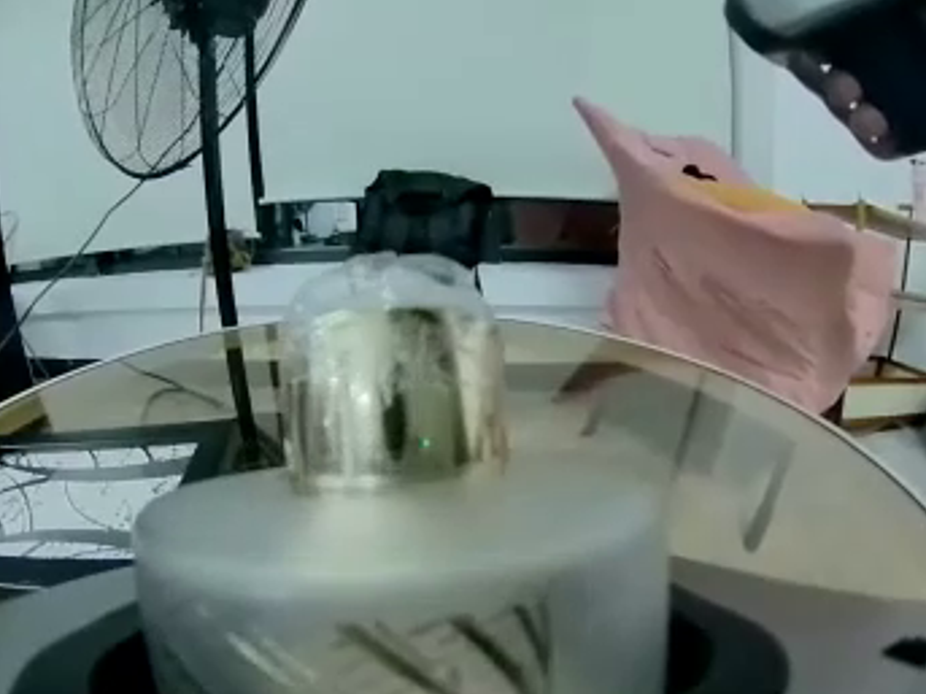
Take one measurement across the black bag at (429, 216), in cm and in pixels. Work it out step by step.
Physical span ≈ 39.8 cm
Opposite edges: (360, 207), (488, 225)
Span in pixels = √((488 - 360)² + (225 - 207)²) = 129 px
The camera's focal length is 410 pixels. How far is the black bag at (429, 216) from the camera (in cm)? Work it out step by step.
Distance = focal length × physical span / span in pixels = 410 × 39.8 / 129 = 126.5 cm
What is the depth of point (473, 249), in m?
1.21
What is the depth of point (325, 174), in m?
1.33
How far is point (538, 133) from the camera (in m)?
1.24
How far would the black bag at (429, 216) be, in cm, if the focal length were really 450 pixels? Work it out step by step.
Distance = focal length × physical span / span in pixels = 450 × 39.8 / 129 = 138.8 cm
